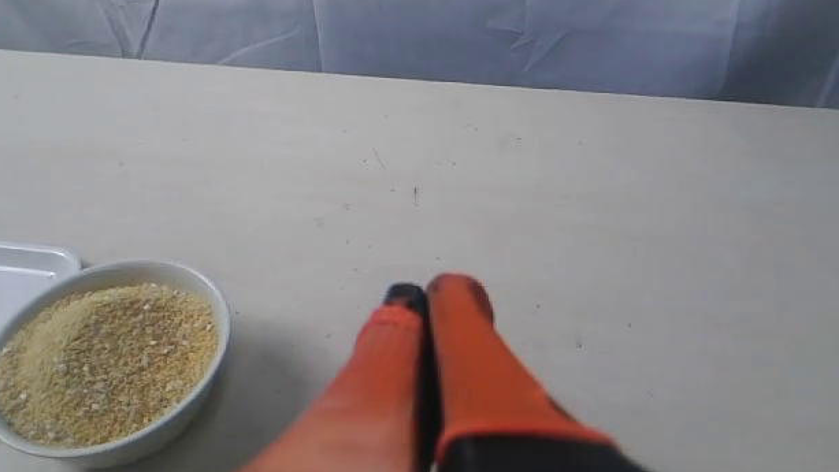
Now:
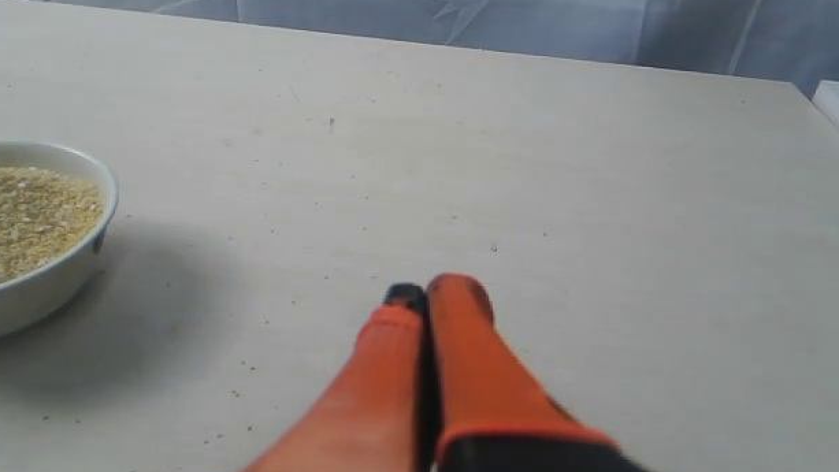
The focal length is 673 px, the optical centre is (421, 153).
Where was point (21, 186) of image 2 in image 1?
[146, 308]
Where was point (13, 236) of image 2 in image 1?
[143, 362]
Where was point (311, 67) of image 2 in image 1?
[392, 124]
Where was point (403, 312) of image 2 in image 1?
on the gripper
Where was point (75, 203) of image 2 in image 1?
[193, 322]
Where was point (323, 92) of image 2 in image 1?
[405, 155]
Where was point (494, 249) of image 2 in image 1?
[578, 344]
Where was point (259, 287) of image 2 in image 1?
hidden
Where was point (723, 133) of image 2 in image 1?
[815, 188]
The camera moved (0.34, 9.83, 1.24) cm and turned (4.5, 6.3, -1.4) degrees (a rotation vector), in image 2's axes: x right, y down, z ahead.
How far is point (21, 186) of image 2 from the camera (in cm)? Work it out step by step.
Same point in image 1: (146, 308)
Lens distortion: small
With the camera's turn undone = (146, 308) rotated by (-4.5, -6.3, 1.4) degrees = (43, 367)
Parallax in y = 367 - 186 = 181 px
Pixels from centre = 367 - 153 = 214 px
Depth = (focal length * move down - pixels from centre * move ahead) / parallax = (673 * 9.83 - 214 * 1.24) / 181 = (6615.59 - 265.36) / 181 = 6350.23 / 181 = 35.1 cm
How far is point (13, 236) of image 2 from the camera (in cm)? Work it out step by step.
Same point in image 1: (143, 362)
Lens distortion: small
With the camera's turn undone = (143, 362) rotated by (-4.5, -6.3, 1.4) degrees = (36, 427)
Parallax in y = 427 - 236 = 191 px
Pixels from centre = 427 - 153 = 274 px
Depth = (focal length * move down - pixels from centre * move ahead) / parallax = (673 * 9.83 - 274 * 1.24) / 191 = (6615.59 - 339.76) / 191 = 6275.83 / 191 = 32.9 cm
